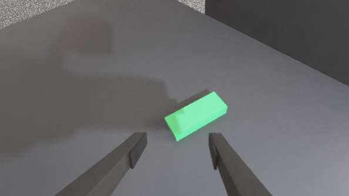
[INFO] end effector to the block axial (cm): 7.9
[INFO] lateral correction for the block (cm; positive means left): -1.6
